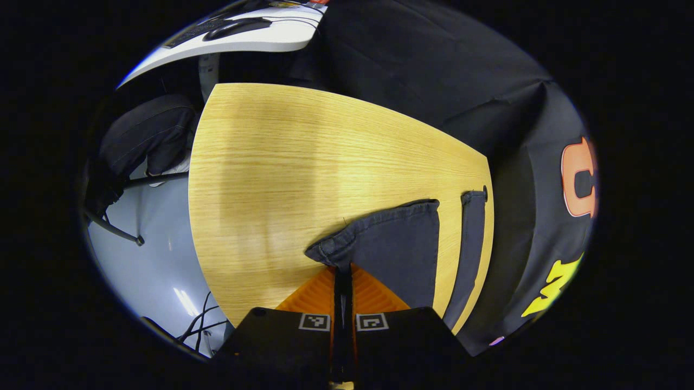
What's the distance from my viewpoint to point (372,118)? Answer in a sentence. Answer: It's 19.7 cm away.
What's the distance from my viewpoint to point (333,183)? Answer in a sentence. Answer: It's 15.8 cm away.
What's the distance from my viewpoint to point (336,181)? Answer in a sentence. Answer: It's 16.0 cm away.
